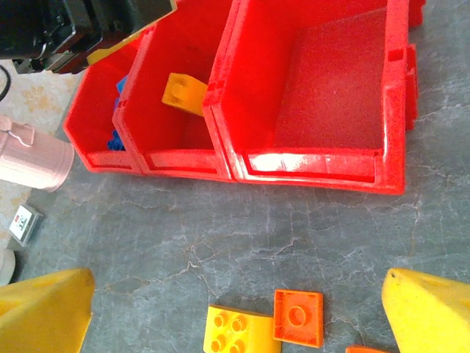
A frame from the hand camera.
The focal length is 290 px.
**Question:** How far are the gripper fingertips from the yellow brick at 236,332? Answer in cm.
**Answer:** 12.9 centimeters

**Question:** Distance and direction, both horizontal and vertical, from the gripper's aim to the orange square at 298,318? Answer in cm.
**Answer:** right 4.1 centimeters; down 9.9 centimeters

**Question:** What's the approach-axis offset to the orange square at 298,318 from the fingertips? Answer in cm.
**Answer:** 6.3 centimeters

